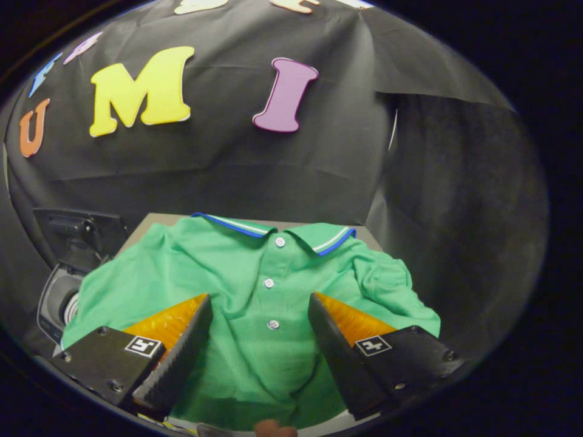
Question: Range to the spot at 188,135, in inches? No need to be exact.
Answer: 18 in

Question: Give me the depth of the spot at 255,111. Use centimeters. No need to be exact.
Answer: 47 cm

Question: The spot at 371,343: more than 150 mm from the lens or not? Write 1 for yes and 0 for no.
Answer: 0

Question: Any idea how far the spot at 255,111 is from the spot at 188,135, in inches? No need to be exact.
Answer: 8 in

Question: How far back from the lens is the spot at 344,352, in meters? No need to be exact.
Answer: 0.07 m

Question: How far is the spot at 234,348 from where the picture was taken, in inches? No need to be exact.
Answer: 4 in

